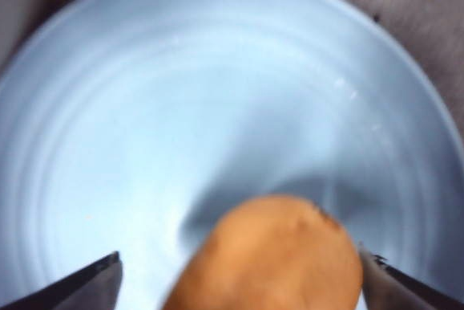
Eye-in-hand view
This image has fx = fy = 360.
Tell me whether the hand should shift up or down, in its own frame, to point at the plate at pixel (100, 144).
Up

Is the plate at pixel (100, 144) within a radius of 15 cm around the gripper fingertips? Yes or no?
Yes

